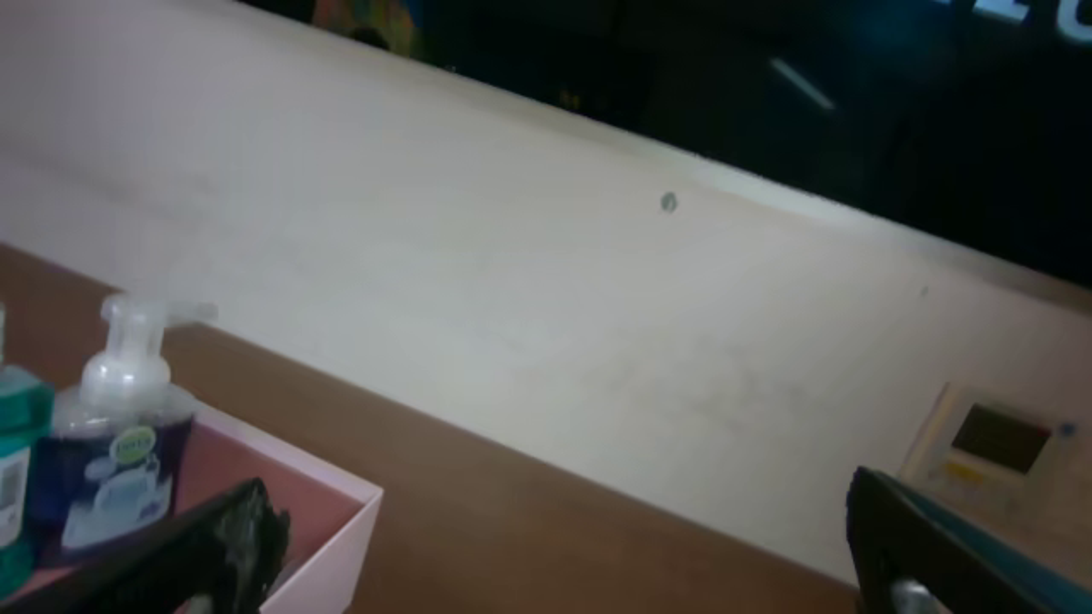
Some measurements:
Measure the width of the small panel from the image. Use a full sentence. Measured across, the small panel comes to 5.5 cm.
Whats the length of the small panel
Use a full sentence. The estimated length of the small panel is 8.2 cm.
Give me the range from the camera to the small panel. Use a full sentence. The small panel has a depth from the camera of 58.1 cm.
